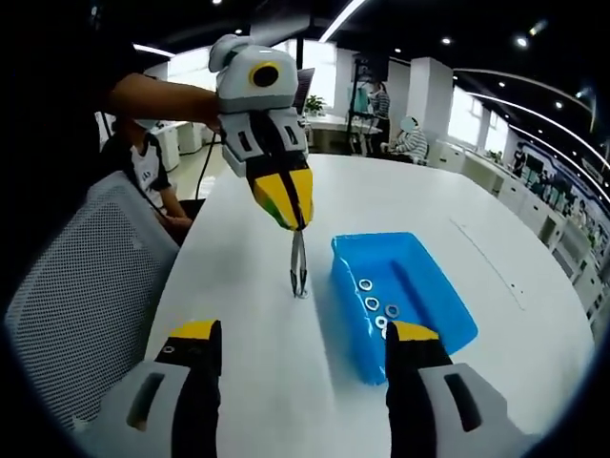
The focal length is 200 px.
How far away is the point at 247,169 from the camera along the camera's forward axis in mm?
154

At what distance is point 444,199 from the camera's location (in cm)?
50.5

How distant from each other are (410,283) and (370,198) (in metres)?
0.256

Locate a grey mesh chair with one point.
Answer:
(87, 287)

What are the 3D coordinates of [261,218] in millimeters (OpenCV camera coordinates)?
(-80, -27, 350)

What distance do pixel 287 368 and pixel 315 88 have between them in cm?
441.2

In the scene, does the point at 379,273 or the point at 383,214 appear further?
the point at 383,214

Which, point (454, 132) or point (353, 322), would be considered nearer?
point (353, 322)

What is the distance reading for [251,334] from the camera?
0.180m

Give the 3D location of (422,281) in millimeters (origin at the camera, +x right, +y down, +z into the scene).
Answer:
(147, 61, 220)

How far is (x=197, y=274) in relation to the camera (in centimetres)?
23.4

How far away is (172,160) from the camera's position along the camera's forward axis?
2.645 metres

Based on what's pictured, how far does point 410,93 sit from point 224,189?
4.493 metres

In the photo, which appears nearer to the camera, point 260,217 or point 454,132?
point 260,217

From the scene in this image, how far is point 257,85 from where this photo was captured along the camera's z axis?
13.8 cm

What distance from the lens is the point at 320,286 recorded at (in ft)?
0.784

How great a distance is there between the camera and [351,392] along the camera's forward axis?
137 mm

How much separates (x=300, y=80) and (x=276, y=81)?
0.743 metres
